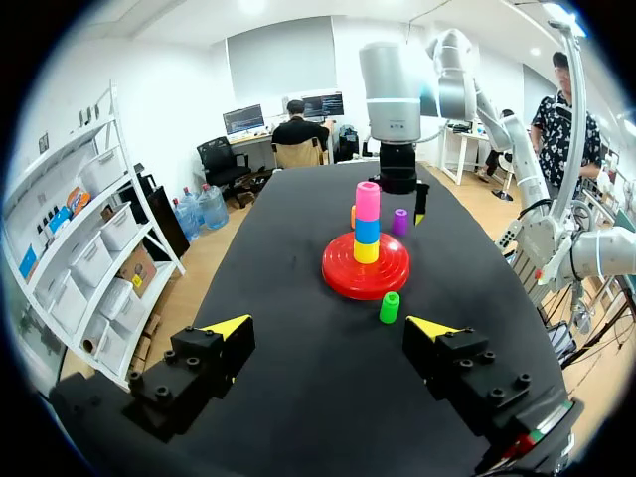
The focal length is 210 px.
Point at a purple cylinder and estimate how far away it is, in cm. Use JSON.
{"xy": [400, 216], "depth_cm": 45.1}
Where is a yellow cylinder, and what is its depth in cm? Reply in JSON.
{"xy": [365, 253], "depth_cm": 36.8}
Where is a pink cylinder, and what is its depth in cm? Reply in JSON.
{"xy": [368, 191], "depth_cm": 30.1}
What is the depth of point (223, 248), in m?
1.712
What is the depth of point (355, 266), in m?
0.377
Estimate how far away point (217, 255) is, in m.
1.638
